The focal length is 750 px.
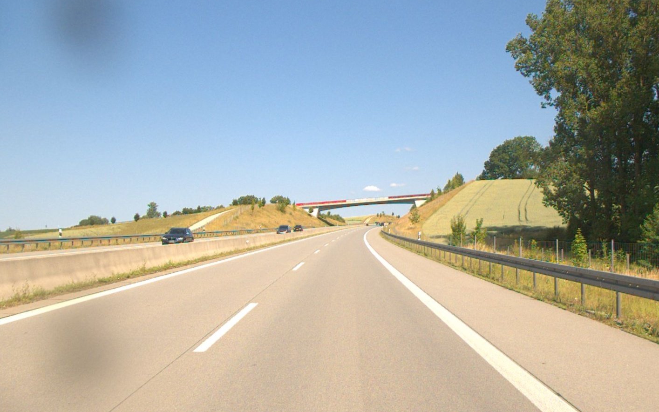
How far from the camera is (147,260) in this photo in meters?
25.3

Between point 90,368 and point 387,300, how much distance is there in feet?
28.6

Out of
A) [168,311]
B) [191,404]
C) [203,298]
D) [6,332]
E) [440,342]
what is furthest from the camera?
[203,298]

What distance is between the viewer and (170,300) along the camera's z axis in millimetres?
15817

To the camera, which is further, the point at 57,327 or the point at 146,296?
the point at 146,296

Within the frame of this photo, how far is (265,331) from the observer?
1119 cm

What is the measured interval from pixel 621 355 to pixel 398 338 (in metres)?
2.98

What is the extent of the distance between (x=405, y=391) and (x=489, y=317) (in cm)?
637

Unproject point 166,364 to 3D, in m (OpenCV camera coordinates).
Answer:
(-1.81, 1.69, 8.41)

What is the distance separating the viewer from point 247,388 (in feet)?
23.6

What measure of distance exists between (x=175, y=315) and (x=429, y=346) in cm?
516

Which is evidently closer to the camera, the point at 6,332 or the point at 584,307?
the point at 6,332

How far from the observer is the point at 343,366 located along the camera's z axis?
8.41 meters

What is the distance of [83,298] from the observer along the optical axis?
16.1m

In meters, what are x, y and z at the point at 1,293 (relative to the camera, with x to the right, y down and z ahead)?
(-6.22, 1.59, 14.50)

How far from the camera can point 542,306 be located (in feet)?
49.6

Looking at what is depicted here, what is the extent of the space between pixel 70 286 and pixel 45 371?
9.96 meters

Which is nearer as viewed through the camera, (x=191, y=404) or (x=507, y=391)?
(x=191, y=404)

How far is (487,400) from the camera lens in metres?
6.72

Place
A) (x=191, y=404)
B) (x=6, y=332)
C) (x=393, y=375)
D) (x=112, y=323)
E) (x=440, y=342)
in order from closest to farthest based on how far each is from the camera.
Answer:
1. (x=191, y=404)
2. (x=393, y=375)
3. (x=440, y=342)
4. (x=6, y=332)
5. (x=112, y=323)

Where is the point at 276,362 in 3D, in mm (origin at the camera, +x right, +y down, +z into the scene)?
(-612, 1731, 8708)

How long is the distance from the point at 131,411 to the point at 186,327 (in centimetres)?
548

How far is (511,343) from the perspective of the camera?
32.9 feet
